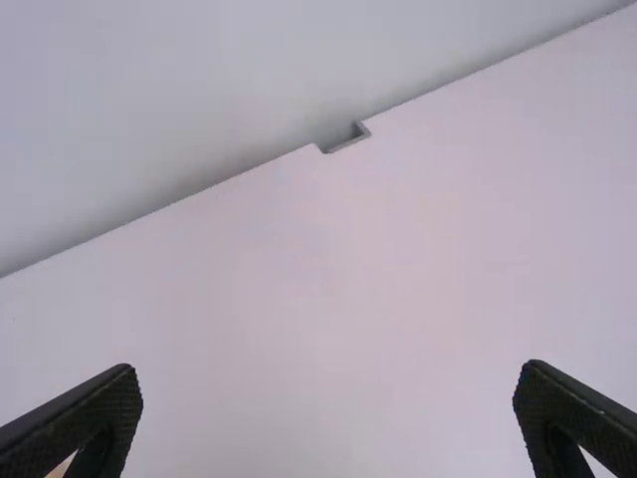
(1) Work out which of pixel (x=305, y=443) and pixel (x=365, y=152) is closer to the camera.
Solution: pixel (x=305, y=443)
(2) Is pixel (x=485, y=81) or is pixel (x=509, y=435) the farther one from the camera?
Solution: pixel (x=485, y=81)
(3) Estimate the distance that separates pixel (x=305, y=443) and pixel (x=546, y=168). [m] Just the number.
Solution: 0.364
(4) the depth at pixel (x=6, y=273)? [m] Just the number.
Solution: 0.441
(5) Find the distance between pixel (x=254, y=392) and pixel (x=485, y=81). [m] Just the number.
Solution: 0.476
(6) Work out which of pixel (x=546, y=168) and pixel (x=254, y=392) is closer to the camera.
Solution: pixel (x=254, y=392)
(7) Now find how far pixel (x=509, y=435) is from pixel (x=365, y=152). [m] Just the number.
Solution: 0.319
